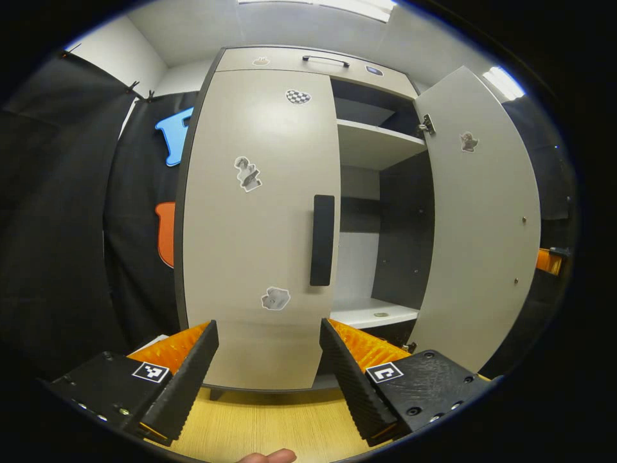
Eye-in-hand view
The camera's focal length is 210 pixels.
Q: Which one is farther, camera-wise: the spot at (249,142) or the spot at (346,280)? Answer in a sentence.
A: The spot at (346,280) is deeper.
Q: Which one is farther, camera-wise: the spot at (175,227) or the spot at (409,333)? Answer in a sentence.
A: The spot at (409,333) is deeper.
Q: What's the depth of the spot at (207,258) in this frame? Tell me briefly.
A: Roughly 27.6 centimeters from the viewpoint.
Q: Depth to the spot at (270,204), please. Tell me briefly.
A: 29.3 centimeters.
